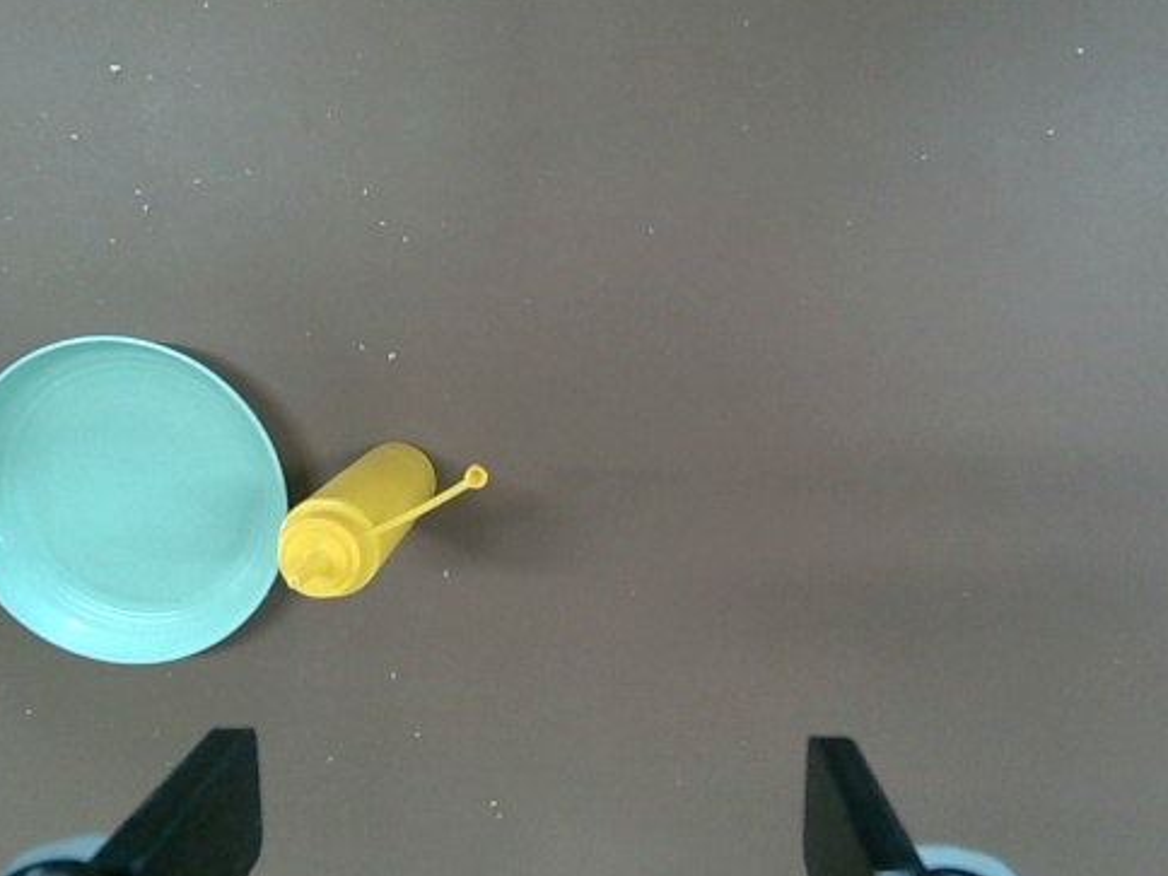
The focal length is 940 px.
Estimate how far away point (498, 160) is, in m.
0.531
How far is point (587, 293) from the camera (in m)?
0.543
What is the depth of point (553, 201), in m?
0.535
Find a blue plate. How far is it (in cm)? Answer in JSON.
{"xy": [121, 503], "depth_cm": 56.3}
